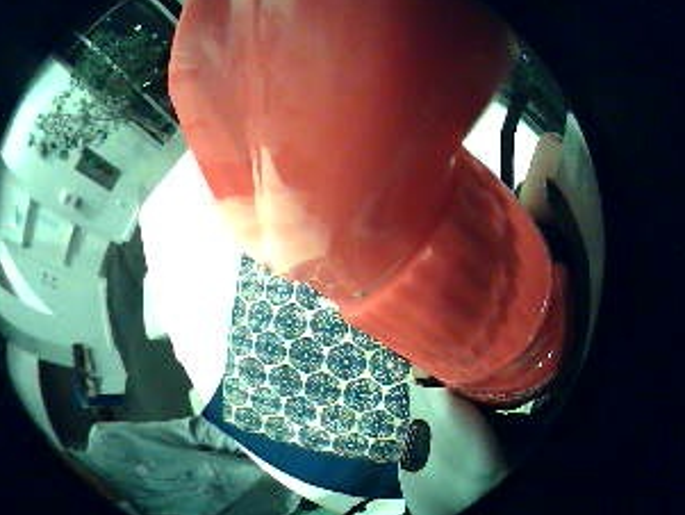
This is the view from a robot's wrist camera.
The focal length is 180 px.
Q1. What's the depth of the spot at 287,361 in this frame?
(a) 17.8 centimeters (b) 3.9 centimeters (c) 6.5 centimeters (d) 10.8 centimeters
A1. a

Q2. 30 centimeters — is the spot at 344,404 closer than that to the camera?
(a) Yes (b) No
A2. a

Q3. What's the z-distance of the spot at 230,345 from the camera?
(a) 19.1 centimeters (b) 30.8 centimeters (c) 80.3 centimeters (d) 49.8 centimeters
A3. a

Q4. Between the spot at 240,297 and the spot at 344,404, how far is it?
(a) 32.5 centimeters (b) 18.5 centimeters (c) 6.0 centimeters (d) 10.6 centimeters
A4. b

